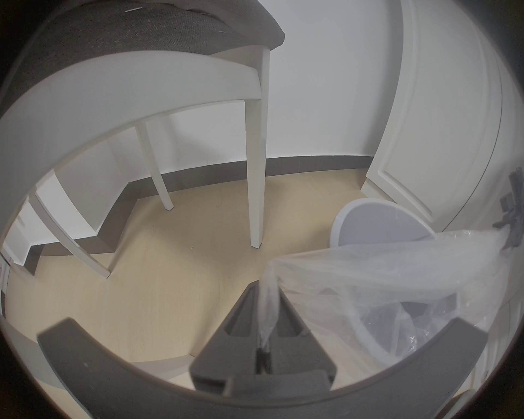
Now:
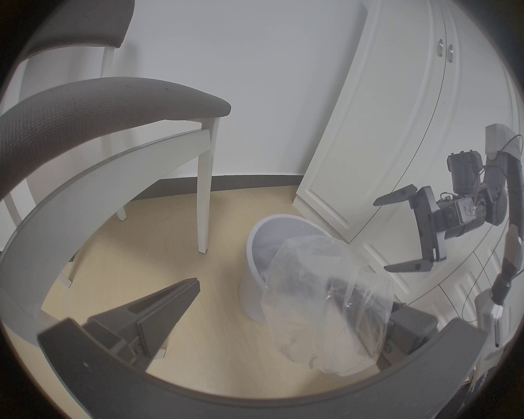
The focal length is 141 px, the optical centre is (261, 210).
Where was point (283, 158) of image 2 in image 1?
[346, 135]
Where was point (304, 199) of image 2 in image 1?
[376, 183]
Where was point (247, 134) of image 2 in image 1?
[303, 107]
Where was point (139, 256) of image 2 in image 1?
[183, 248]
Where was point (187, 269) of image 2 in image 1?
[235, 267]
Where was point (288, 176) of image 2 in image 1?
[353, 157]
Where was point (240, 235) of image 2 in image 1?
[301, 226]
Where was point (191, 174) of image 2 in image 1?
[242, 157]
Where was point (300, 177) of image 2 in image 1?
[369, 157]
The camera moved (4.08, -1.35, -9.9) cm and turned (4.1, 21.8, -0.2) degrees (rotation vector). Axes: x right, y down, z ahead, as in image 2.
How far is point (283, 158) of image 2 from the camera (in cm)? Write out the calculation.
Match in image 1: (346, 135)
Lens distortion: too large to triangulate
Estimated depth ≈ 86.3 cm
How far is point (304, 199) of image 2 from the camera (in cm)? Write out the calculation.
Match in image 1: (376, 183)
Lens distortion: too large to triangulate
Estimated depth ≈ 76.4 cm
